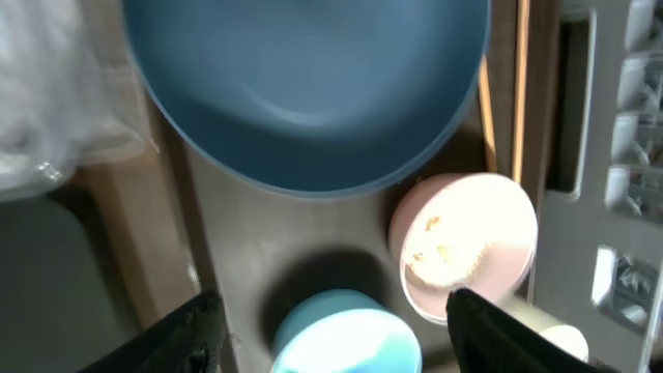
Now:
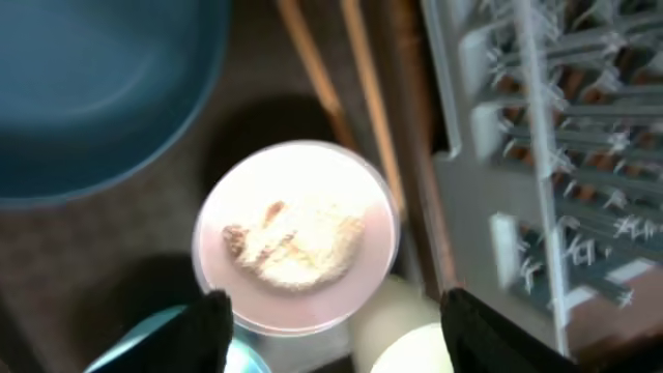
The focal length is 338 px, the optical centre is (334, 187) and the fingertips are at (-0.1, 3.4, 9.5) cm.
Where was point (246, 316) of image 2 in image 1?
[413, 302]
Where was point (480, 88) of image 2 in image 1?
[621, 154]
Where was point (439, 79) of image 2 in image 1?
[580, 138]
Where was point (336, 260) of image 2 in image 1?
[467, 270]
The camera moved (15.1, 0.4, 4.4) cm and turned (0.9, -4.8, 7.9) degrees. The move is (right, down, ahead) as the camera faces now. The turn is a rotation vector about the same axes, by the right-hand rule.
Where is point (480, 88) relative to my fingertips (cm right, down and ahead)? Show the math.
Match in image 1: (621, 154)
Lens distortion: small
With the camera's turn undone = (621, 154) rotated by (-0.9, 4.8, -7.9) degrees = (665, 113)
Parallax in x = 665 - 480 = 185 px
Pixels from centre = 665 - 334 = 331 px
Depth = (focal length · move right - pixels from centre · move ahead) / parallax = (338 · 15.1 - 331 · 4.4) / 185 = (5103.8 - 1456.4) / 185 = 3647.4 / 185 = 19.7 cm
Right of the camera = (x - centre x) · depth / focal length = (480 - 334) · 19.7 / 338 = 8.5 cm
Down from the camera = (y - centre y) · depth / focal length = (88 - 187) · 19.7 / 338 = -5.8 cm
From the fingertips = (right, down, depth) - fingertips = (8.5, -5.8, 19.7) - (-0.1, 3.4, 9.5) = (8.6, -9.2, 10.2) cm
Would closing now pinch that exact spot? no
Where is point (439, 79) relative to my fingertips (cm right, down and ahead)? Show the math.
Match in image 1: (580, 138)
Lens distortion: small
With the camera's turn undone = (580, 138) rotated by (-0.9, 4.8, -7.9) degrees = (616, 103)
Parallax in x = 616 - 439 = 177 px
Pixels from centre = 616 - 334 = 282 px
Depth = (focal length · move right - pixels from centre · move ahead) / parallax = (338 · 15.1 - 282 · 4.4) / 177 = (5103.8 - 1240.8) / 177 = 3863 / 177 = 21.8 cm
Right of the camera = (x - centre x) · depth / focal length = (439 - 334) · 21.8 / 338 = 6.8 cm
Down from the camera = (y - centre y) · depth / focal length = (79 - 187) · 21.8 / 338 = -7.0 cm
From the fingertips = (right, down, depth) - fingertips = (6.8, -7.0, 21.8) - (-0.1, 3.4, 9.5) = (6.9, -10.4, 12.3) cm
Would closing now pinch that exact spot? no
